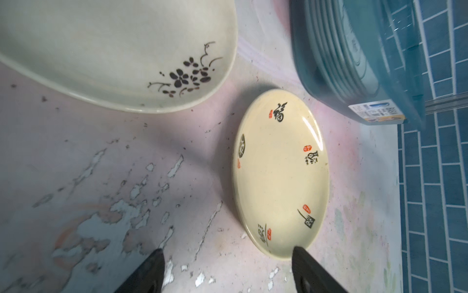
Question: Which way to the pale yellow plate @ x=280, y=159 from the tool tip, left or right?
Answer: right

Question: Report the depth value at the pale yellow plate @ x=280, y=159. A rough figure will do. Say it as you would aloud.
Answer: eighteen centimetres

